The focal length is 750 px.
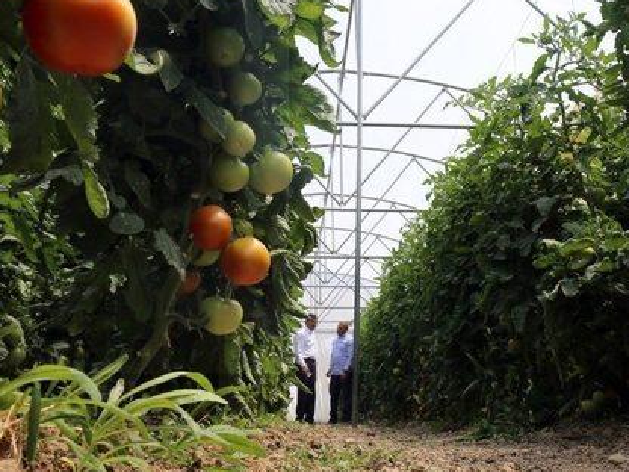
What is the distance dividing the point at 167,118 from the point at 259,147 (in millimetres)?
307

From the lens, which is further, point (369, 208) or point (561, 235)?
point (369, 208)

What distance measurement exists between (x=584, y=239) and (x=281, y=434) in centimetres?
161

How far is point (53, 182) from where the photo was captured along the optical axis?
5.81ft

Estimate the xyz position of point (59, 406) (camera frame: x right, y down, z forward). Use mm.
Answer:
(-449, 300, 1300)

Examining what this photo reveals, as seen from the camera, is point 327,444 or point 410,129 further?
point 410,129

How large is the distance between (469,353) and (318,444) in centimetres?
253

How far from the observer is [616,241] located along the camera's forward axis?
125 inches

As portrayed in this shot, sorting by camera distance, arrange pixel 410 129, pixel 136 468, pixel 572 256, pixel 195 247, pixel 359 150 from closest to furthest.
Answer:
pixel 136 468
pixel 195 247
pixel 572 256
pixel 359 150
pixel 410 129

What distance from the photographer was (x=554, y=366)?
402 cm

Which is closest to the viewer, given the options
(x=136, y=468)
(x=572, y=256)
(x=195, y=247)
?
(x=136, y=468)

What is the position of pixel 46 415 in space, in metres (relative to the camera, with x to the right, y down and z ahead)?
(-0.46, 0.30, 1.25)

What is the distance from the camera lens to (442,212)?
534cm

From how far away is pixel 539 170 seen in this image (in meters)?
4.11

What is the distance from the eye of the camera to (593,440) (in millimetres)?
3097

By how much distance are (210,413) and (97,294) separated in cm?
76

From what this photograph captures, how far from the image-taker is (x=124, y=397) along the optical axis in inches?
56.0

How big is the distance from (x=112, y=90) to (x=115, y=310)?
70 centimetres

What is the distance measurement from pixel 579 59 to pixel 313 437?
245cm

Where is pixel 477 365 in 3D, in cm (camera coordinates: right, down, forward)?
(99, 79, 457)

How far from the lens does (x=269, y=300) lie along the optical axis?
8.24 ft

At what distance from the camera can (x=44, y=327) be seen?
315 cm

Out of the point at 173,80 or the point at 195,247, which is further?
the point at 195,247
